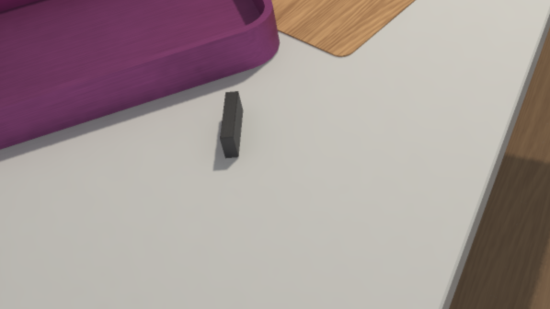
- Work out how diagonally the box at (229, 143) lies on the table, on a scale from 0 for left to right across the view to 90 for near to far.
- Approx. 88 degrees
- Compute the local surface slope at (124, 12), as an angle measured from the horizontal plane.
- Approx. 0 degrees
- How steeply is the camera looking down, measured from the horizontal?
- Approx. 44 degrees
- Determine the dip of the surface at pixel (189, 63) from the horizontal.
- Approx. 90 degrees
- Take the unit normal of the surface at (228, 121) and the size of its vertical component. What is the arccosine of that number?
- Approx. 0 degrees
